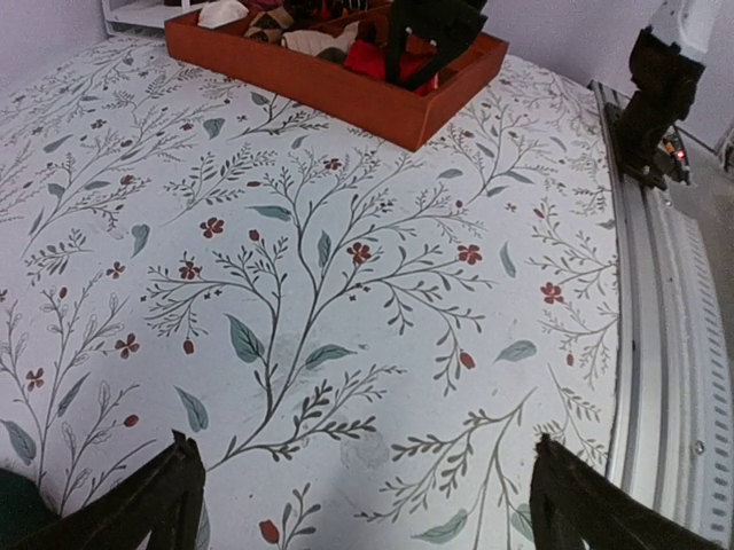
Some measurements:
> wrist camera: gripper needs up or down to point at the orange tray at pixel (404,117)?
up
> What is the remaining forward travel for the fingers to reach the orange tray at pixel (404,117)?
25.7 centimetres
> Would lining up on the orange tray at pixel (404,117) mean heading right?
yep
